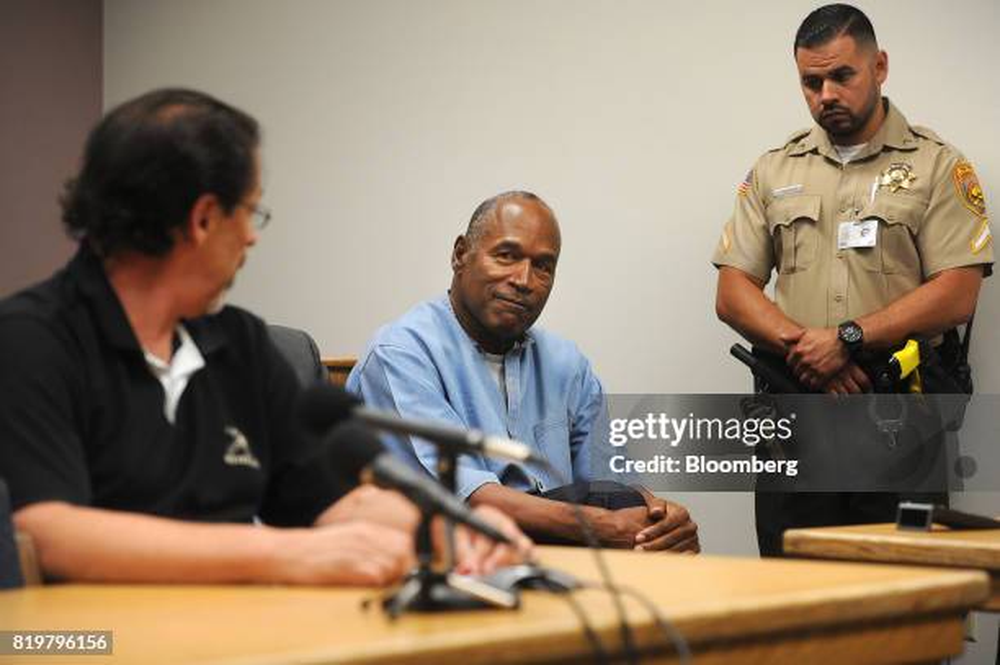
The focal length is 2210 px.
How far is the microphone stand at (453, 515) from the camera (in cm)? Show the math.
Edge pixels: (395, 457), (395, 616)
True size parallel to the image plane ≈ 12.4 cm
Size in the image = 616 - 457 = 159 px
Depth = focal length * true size / size in the image = 2210 * 12.4 / 159 = 172.4 cm
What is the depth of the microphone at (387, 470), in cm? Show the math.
Edge pixels: (343, 422), (505, 544)
True size parallel to the image plane ≈ 16.0 cm
Size in the image = sqrt((505 - 343)^2 + (544 - 422)^2) = 203 px
Depth = focal length * true size / size in the image = 2210 * 16.0 / 203 = 174.2 cm
